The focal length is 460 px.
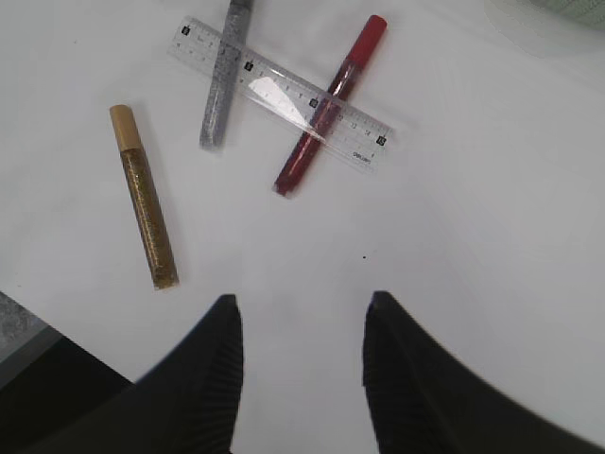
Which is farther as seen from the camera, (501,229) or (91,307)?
(91,307)

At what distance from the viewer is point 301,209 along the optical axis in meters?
0.314

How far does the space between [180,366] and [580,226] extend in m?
0.280

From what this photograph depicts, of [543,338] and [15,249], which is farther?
[15,249]

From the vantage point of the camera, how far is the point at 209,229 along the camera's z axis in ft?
1.062

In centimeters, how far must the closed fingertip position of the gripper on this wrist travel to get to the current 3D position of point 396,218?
19.4

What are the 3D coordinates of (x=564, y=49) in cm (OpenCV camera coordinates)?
(16.1, -9.9, 29.0)

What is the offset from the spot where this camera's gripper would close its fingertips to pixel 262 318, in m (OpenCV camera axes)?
(-0.028, 0.049, 0.196)

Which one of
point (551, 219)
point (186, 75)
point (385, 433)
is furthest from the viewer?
point (186, 75)

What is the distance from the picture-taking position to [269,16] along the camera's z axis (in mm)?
319

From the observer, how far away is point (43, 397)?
1.848 ft

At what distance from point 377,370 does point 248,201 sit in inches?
8.94

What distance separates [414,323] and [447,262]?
210mm

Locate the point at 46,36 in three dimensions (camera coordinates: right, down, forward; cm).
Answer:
(-19.0, -12.8, 34.5)

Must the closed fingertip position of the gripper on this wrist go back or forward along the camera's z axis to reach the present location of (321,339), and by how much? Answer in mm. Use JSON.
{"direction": "forward", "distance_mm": 190}

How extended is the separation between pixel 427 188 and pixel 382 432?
21.8 centimetres

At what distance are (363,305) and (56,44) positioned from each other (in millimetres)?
290

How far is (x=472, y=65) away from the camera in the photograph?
11.75 inches

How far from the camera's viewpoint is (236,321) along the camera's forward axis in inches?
4.30

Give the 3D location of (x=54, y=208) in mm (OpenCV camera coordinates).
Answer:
(-183, -1, 342)

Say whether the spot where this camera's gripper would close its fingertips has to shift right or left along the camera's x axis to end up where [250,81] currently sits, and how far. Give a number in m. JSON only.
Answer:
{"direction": "left", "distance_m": 0.035}

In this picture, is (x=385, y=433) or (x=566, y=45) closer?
(x=385, y=433)

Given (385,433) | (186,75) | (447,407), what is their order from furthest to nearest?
(186,75), (385,433), (447,407)

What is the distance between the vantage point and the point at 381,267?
0.305 metres

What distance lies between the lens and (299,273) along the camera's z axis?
314mm

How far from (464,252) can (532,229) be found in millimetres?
43

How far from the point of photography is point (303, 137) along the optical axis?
0.303 meters
